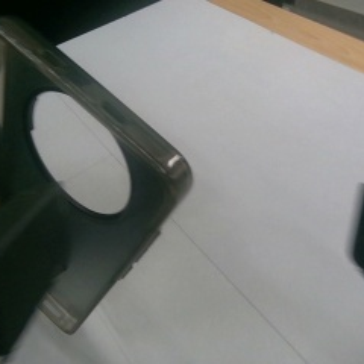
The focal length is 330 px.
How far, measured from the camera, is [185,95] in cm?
40.2

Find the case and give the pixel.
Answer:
[82,219]

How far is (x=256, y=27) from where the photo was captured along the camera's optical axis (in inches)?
19.17

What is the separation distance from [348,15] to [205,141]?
173.3cm

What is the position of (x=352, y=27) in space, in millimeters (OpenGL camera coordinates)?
(855, 773, -1657)

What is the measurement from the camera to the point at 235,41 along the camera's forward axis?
0.468m

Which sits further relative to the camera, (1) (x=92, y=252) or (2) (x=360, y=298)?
(2) (x=360, y=298)

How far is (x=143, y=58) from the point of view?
456 millimetres

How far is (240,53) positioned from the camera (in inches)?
17.61

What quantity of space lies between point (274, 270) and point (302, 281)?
22 millimetres

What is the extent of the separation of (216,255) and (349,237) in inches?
4.35

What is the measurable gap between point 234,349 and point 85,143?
254 mm

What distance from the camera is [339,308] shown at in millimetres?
238

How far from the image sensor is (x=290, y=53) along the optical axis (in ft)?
1.441

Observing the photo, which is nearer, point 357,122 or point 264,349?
point 264,349

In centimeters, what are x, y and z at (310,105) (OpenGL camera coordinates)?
(14.5, 8.7, -37.5)

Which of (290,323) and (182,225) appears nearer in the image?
(290,323)

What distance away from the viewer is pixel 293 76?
16.14 inches
